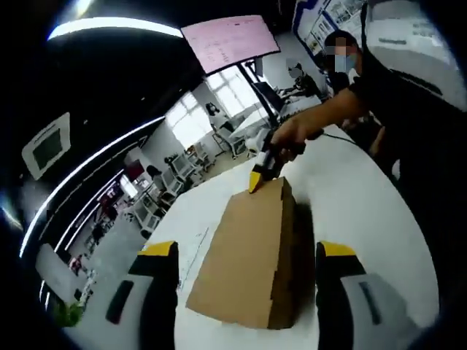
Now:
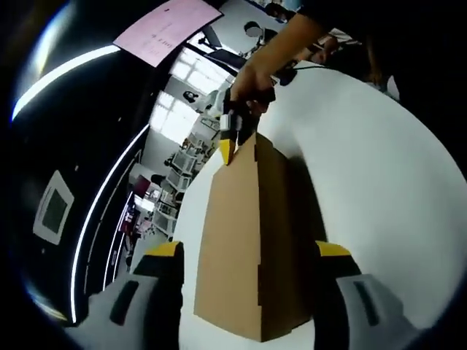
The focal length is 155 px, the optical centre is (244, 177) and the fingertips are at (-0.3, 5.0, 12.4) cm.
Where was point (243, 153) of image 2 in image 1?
[268, 189]
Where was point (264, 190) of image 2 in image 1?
[283, 223]
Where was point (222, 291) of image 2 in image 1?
[231, 289]
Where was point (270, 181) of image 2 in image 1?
[286, 218]
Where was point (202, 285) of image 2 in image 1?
[205, 284]
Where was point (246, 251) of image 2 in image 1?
[260, 264]
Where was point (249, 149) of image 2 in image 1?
[275, 187]
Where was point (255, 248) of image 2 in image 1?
[272, 262]
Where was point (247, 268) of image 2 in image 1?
[262, 274]
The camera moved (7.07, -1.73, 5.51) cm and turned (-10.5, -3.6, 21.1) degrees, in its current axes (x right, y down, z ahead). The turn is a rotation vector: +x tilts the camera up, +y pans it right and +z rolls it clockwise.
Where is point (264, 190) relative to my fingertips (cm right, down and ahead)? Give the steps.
In image 1: (283, 223)
Lens distortion: too large to triangulate
Depth ≈ 19.2 cm
Right of the camera ≈ 2.6 cm
Down from the camera ≈ 1.7 cm
Offset = (right, down, depth) - fingertips = (2.6, 1.7, 19.2) - (-0.3, 5.0, 12.4) = (2.9, -3.3, 6.8) cm
Between the fingers? no
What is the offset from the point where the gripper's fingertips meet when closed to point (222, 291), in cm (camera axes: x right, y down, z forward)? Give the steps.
In image 1: (231, 289)
Lens distortion: too large to triangulate
Depth ≈ 14.4 cm
Right of the camera ≈ -2.6 cm
Down from the camera ≈ 13.5 cm
Offset = (right, down, depth) - fingertips = (-2.6, 13.5, 14.4) - (-0.3, 5.0, 12.4) = (-2.3, 8.5, 2.0) cm
Between the fingers? no
